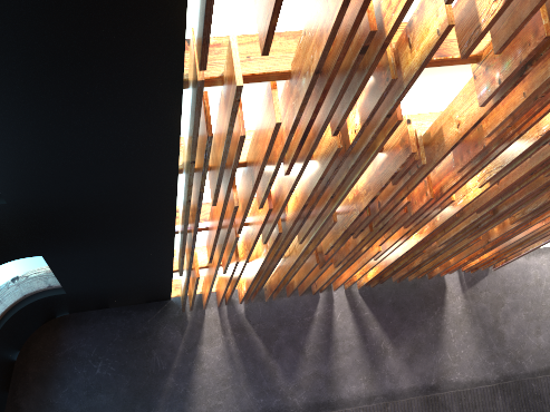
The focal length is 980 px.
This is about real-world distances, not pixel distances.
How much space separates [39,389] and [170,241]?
358 cm

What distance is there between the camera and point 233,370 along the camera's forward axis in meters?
9.97

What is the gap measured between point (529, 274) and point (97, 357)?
458 cm

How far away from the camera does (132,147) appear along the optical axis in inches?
180

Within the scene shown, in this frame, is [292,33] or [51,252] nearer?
[292,33]

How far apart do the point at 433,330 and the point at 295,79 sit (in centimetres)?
678

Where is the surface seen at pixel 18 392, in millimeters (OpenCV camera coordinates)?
(-2416, 1758, 9723)

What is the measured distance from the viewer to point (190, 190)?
5.03m

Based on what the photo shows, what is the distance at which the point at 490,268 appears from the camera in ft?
34.4

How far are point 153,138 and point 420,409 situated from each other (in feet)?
21.0

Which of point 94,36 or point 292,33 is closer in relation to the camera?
point 94,36

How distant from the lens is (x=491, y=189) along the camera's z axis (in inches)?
250

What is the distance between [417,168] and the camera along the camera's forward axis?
5.31 metres

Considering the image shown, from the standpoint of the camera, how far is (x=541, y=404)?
10182 millimetres

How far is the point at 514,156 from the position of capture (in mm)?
5338

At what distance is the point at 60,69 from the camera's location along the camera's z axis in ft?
11.5

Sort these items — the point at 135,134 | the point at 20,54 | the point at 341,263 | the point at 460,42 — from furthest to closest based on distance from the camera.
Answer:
the point at 341,263
the point at 135,134
the point at 460,42
the point at 20,54

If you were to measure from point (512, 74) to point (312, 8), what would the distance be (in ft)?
3.09

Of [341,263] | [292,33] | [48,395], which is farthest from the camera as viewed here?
[48,395]

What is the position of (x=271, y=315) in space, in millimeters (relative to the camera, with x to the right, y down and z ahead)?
(-24, 1112, 10127)

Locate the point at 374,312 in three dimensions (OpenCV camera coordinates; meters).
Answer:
(1.04, 1.10, 10.25)

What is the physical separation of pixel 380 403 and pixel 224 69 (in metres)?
6.75

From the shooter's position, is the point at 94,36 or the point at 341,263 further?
the point at 341,263
